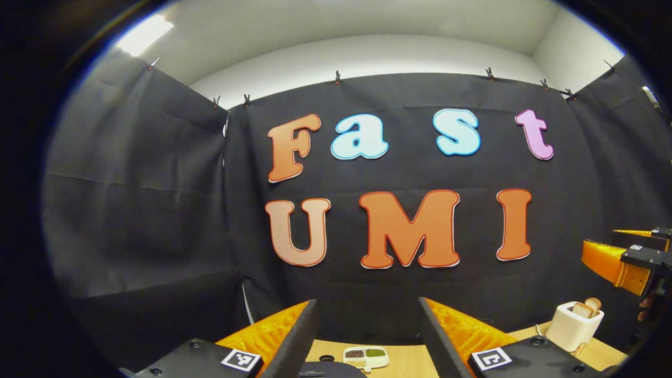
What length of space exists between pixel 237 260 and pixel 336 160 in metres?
0.756

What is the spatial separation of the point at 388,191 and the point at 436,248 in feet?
0.926

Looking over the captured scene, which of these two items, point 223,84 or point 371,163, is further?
point 223,84

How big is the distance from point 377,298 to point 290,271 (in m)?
0.393

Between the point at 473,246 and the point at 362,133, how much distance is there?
644 millimetres

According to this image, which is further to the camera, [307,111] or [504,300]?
[307,111]

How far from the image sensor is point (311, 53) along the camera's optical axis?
1223 mm

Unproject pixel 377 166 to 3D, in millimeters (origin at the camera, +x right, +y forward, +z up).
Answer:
(150, 792, 96)

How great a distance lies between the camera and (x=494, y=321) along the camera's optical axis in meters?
0.477

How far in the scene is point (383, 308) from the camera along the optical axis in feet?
2.253

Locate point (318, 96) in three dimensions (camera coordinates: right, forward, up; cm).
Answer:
(-10.2, 100.0, 53.0)

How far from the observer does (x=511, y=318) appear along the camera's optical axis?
1.441 ft

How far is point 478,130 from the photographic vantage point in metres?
0.674

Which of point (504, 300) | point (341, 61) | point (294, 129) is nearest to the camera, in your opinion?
point (504, 300)

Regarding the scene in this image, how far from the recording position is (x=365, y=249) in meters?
0.747

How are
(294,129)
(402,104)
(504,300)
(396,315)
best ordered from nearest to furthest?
(504,300) → (396,315) → (402,104) → (294,129)

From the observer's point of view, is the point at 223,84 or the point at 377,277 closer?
the point at 377,277

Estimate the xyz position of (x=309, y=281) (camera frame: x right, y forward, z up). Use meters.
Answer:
(-0.120, 0.815, -0.429)

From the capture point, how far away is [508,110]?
64.2 cm

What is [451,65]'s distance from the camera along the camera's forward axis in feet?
3.147

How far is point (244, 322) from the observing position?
0.861 meters

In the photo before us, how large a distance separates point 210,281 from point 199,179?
0.530 m

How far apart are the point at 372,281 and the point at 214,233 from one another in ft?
2.489
